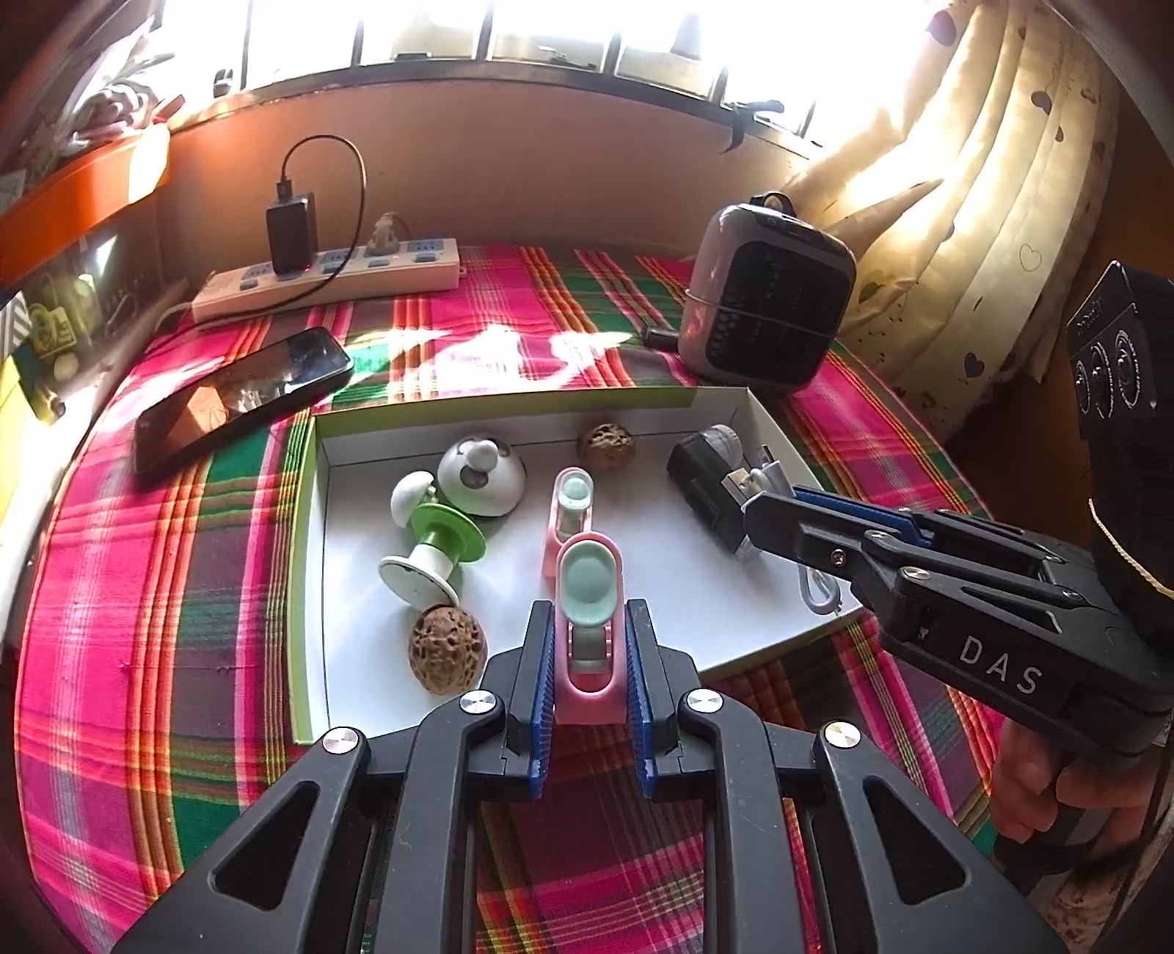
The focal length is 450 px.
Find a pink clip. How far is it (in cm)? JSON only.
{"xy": [593, 667], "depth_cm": 10.3}
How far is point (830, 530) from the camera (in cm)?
12.0
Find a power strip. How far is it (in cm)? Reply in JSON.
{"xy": [417, 266], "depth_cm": 31.9}
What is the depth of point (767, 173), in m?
0.431
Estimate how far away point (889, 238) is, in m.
0.478
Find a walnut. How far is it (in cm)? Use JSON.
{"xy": [446, 647], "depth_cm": 13.3}
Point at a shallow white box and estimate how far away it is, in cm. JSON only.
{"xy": [719, 607], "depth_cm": 19.5}
